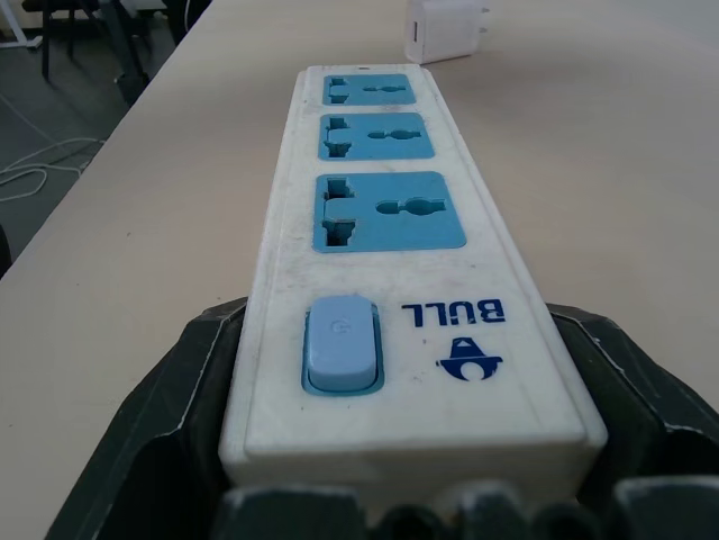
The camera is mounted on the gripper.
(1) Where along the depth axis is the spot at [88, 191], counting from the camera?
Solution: 7.4 in
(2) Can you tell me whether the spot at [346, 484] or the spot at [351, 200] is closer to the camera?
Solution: the spot at [346, 484]
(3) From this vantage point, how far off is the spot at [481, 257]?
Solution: 3.4 in
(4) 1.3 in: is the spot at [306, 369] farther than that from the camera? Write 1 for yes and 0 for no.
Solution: 1
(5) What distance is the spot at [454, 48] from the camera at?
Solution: 11.1 in
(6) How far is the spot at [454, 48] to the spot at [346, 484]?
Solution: 11.2 in
